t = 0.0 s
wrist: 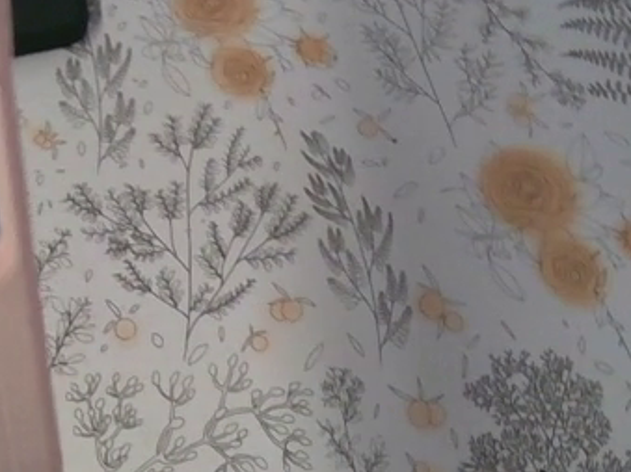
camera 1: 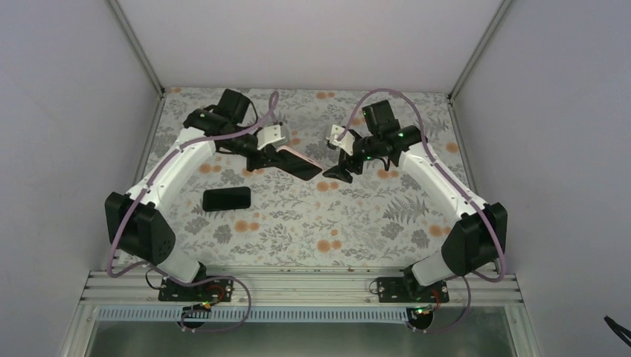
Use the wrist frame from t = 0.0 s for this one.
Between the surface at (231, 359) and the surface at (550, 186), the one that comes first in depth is the surface at (231, 359).
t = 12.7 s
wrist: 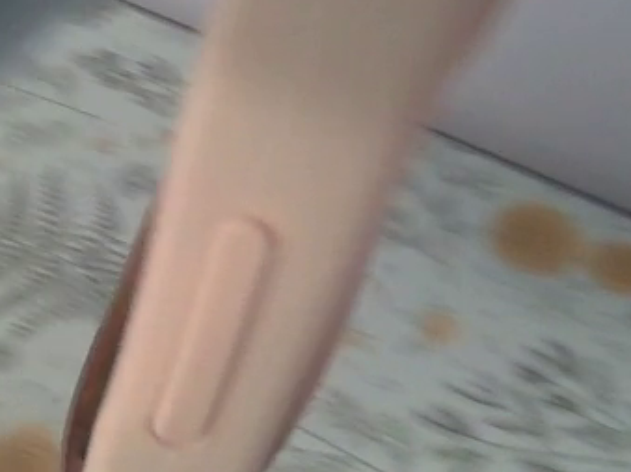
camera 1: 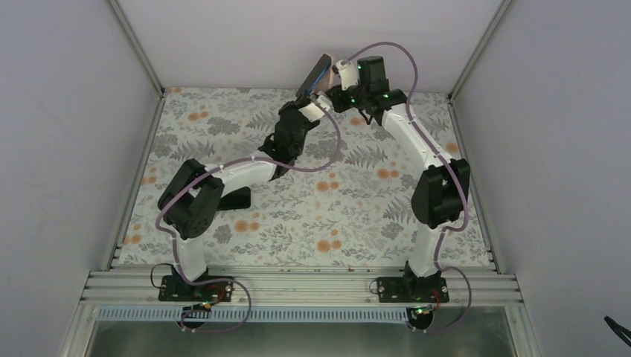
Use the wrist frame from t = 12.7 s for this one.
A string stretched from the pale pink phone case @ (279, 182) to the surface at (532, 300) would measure 35.7cm.
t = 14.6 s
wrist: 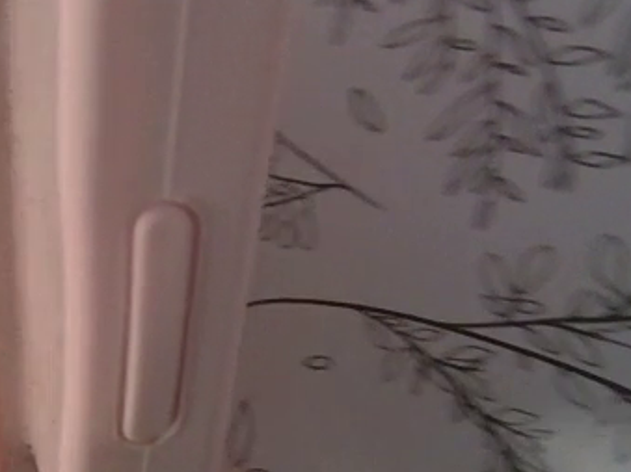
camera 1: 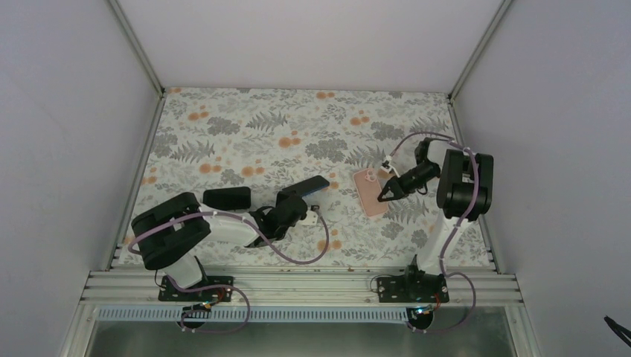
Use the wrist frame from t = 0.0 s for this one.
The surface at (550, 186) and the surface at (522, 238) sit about 3.2cm from each other.
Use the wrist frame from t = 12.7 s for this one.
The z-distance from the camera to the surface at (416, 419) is 35.8cm.
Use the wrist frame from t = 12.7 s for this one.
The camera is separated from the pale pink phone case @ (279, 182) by 4.7cm.
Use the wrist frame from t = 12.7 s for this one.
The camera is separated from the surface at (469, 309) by 38.5cm.
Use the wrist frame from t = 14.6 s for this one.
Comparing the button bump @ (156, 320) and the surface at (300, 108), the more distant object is the surface at (300, 108).
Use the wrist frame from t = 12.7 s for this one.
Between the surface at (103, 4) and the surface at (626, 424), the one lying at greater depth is the surface at (103, 4).
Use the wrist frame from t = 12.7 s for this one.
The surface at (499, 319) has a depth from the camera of 38.3cm.
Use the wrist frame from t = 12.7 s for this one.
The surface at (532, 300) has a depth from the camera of 38.9cm.
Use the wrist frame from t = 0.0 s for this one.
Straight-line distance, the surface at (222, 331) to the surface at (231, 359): 1.2cm.
